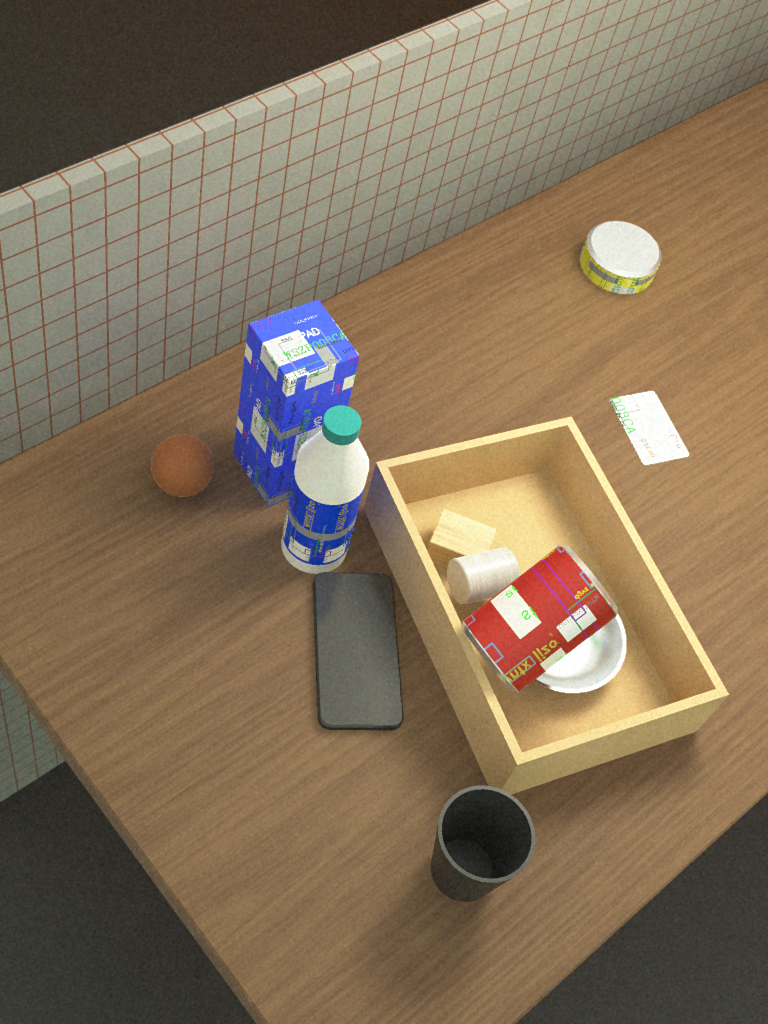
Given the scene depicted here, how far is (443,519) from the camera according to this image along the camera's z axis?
117.4 cm

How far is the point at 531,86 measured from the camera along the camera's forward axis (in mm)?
1433

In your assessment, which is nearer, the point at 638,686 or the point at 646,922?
the point at 638,686

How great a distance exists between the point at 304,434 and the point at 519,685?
11.21 inches

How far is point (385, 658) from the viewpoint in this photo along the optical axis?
111.6 centimetres

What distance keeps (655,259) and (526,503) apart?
35.6cm

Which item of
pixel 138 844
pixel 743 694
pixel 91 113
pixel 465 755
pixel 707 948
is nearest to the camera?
pixel 138 844

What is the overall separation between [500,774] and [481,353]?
1.571 ft

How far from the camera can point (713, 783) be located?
3.646ft

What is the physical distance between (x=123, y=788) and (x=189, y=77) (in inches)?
86.86

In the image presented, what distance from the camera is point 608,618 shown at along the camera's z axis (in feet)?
3.419

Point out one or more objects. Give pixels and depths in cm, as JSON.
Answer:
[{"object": "ball", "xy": [182, 465], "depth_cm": 114.0}, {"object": "cup", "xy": [480, 842], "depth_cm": 103.8}]

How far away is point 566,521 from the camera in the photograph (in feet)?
4.055

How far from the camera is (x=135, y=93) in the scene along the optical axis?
2.813 m

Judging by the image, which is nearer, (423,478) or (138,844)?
(138,844)

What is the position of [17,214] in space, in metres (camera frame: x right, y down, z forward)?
(-0.296, -0.240, 1.045)

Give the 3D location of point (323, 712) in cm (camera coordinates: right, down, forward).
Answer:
(-5.0, 16.7, 107.9)

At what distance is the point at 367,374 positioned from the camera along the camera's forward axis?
1.300 meters
